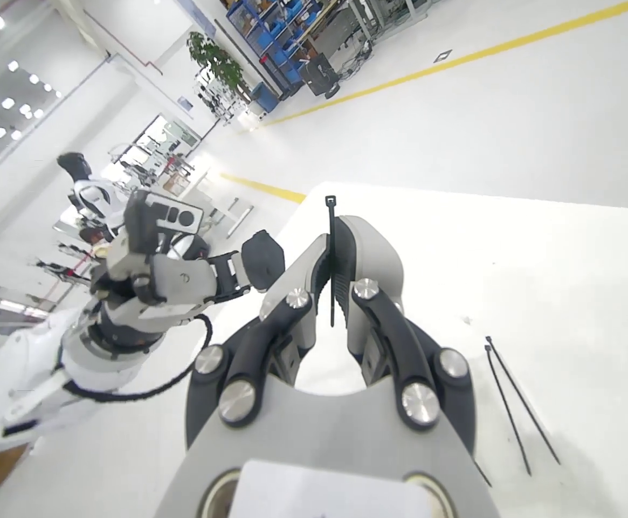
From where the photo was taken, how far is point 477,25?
5.402ft

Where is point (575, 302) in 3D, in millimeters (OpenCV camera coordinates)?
(256, 41, 222)

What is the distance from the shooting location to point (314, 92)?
343.2cm

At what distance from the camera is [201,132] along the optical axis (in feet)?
18.939

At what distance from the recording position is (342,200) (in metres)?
0.565

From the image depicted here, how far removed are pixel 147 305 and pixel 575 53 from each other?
6.508 feet

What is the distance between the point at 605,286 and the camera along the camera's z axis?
0.695ft

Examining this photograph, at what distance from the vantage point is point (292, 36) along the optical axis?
3613 millimetres

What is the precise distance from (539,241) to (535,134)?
3.911ft

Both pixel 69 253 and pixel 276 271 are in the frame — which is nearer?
pixel 276 271

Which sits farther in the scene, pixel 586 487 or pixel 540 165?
pixel 540 165

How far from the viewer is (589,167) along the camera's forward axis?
0.795m

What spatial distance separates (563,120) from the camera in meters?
0.921

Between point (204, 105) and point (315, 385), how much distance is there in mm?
6893

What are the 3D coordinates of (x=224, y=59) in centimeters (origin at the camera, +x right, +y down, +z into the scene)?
(-165.4, -372.5, 417.6)

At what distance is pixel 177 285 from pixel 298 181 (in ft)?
7.629

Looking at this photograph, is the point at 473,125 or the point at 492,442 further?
the point at 473,125
